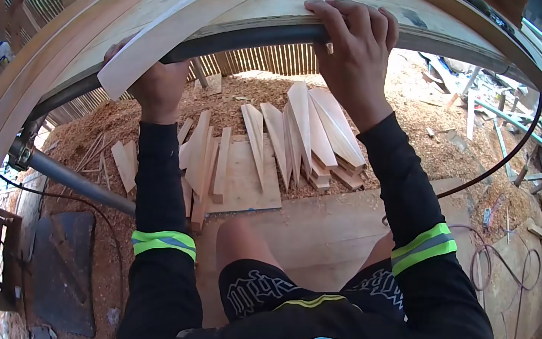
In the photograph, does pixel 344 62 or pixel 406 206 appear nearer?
pixel 344 62

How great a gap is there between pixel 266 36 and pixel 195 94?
1.307 meters

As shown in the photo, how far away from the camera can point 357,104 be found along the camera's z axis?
0.257 meters

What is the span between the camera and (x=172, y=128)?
0.324m

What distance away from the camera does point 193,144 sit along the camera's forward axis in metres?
1.093

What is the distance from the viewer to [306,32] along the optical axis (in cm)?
24.6

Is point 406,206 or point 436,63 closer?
point 406,206

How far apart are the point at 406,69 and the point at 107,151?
2462 millimetres

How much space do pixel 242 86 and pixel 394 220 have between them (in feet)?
4.297

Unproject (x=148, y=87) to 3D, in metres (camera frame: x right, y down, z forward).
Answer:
(-0.157, -0.109, 0.256)

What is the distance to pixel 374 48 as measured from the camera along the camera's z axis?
0.210m

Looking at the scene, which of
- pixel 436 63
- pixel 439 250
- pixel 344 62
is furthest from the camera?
pixel 436 63

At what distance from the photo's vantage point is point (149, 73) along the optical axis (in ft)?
0.786

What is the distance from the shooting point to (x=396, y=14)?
20.9 centimetres

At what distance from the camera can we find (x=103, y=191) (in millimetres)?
500

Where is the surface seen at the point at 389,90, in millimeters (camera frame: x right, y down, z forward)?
(818, -548, 1370)

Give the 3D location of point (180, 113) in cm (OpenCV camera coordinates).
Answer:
(-57.1, -36.3, 136.0)

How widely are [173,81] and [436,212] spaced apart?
0.415 meters

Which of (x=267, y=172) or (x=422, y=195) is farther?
(x=267, y=172)

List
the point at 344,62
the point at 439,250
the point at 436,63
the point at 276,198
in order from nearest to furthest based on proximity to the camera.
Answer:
1. the point at 344,62
2. the point at 439,250
3. the point at 276,198
4. the point at 436,63

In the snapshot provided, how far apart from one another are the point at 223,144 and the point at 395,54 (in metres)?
1.771

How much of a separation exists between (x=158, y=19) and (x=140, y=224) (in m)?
0.321

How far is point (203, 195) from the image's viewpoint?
0.993m
